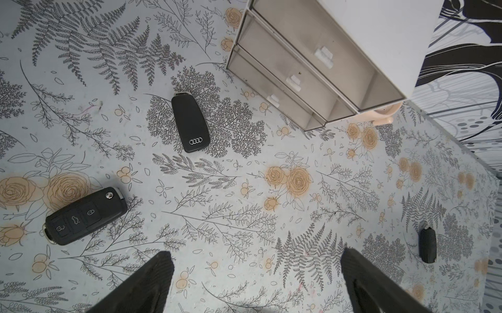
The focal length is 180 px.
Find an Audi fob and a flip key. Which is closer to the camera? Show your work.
Audi fob: pixel (191, 122), depth ≈ 20.9 cm
Flip key: pixel (85, 216), depth ≈ 17.7 cm
Depths: 17.7 < 20.9
Closer: flip key
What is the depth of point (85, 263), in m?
0.190
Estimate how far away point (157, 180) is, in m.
0.215
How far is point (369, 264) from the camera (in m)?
0.079
